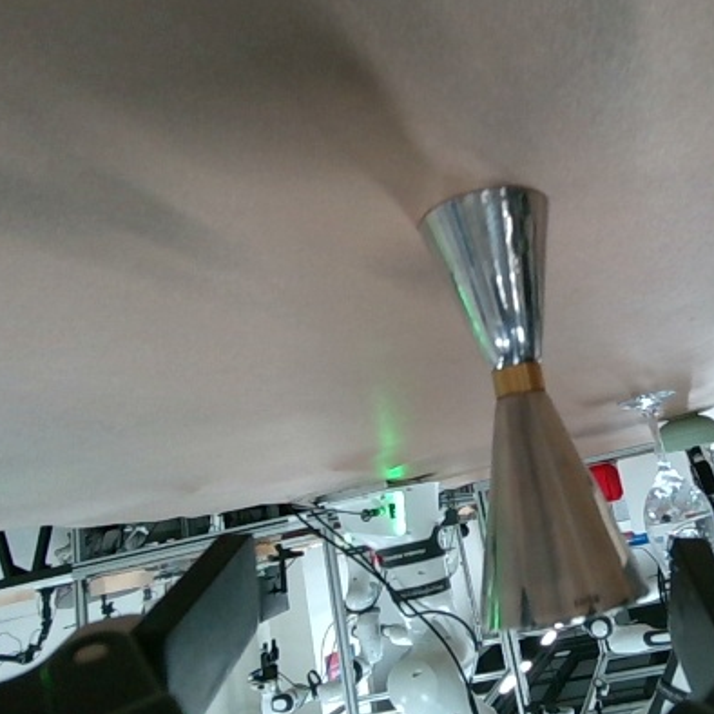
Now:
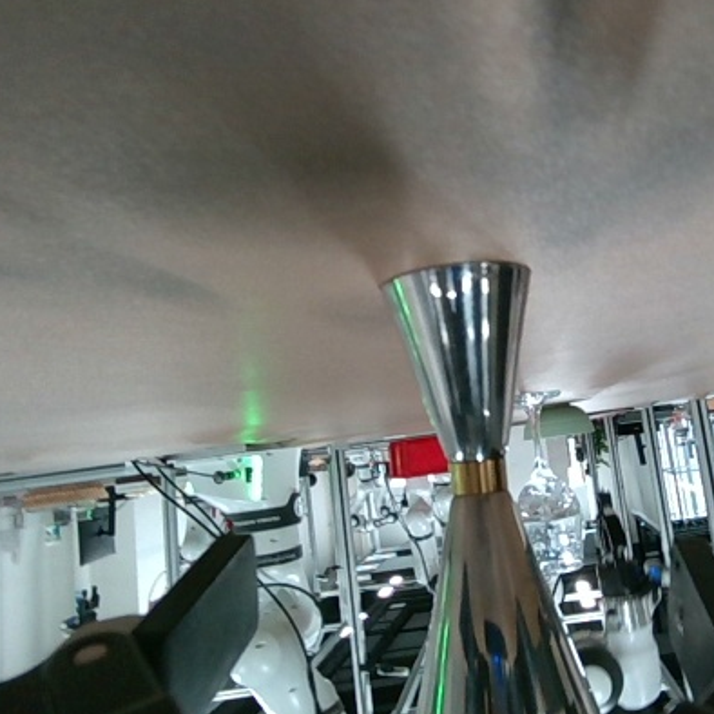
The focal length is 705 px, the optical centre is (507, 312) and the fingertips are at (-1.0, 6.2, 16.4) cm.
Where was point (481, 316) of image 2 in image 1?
[504, 235]
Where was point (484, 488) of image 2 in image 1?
[523, 388]
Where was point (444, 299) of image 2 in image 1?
[469, 224]
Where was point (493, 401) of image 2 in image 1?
[524, 313]
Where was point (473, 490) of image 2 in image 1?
[513, 390]
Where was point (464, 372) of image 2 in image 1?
[494, 288]
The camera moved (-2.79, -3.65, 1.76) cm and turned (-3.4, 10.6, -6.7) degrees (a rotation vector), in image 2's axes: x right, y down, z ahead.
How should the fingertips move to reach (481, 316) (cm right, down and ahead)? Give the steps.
Same point in image 1: (504, 235)
Lens distortion: small
With the camera's turn undone = (504, 235) rotated by (3.4, -10.6, 6.7) degrees = (383, 183)
Disparity in y = 183 - 316 = -133 px
Pixels from centre = 183 - 312 = -129 px
Depth = (focal length * move down - pixels from centre * move ahead) / disparity = (705 * (-3.65) - (-129) * 1.76) / (-133) = (-2573.25 - (-227.04)) / (-133) = -2346.21 / (-133) = 17.6 cm
Right of the camera = (x - centre x) * depth / focal length = (481 - 507) * 17.6 / 705 = -0.6 cm
Down from the camera = (y - centre y) * depth / focal length = (316 - 312) * 17.6 / 705 = 0.1 cm
Offset = (right, down, depth) - fingertips = (-0.6, 0.1, 17.6) - (-1.0, 6.2, 16.4) = (0.4, -6.1, 1.2) cm
Would the fingertips close on that exact spot? no
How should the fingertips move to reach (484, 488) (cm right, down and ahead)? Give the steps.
Same point in image 1: (523, 388)
Lens distortion: small
With the camera's turn undone = (523, 388) rotated by (3.4, -10.6, 6.7) degrees = (385, 340)
Disparity in y = 340 - 488 = -148 px
Pixels from centre = 340 - 312 = 28 px
Depth = (focal length * move down - pixels from centre * move ahead) / disparity = (705 * (-3.65) - 28 * 1.76) / (-148) = (-2573.25 - 49.28) / (-148) = -2622.53 / (-148) = 17.7 cm
Right of the camera = (x - centre x) * depth / focal length = (484 - 507) * 17.7 / 705 = -0.6 cm
Down from the camera = (y - centre y) * depth / focal length = (488 - 312) * 17.7 / 705 = 4.4 cm
Offset = (right, down, depth) - fingertips = (-0.6, 4.4, 17.7) - (-1.0, 6.2, 16.4) = (0.4, -1.8, 1.3) cm
Would the fingertips close on that exact spot? maybe
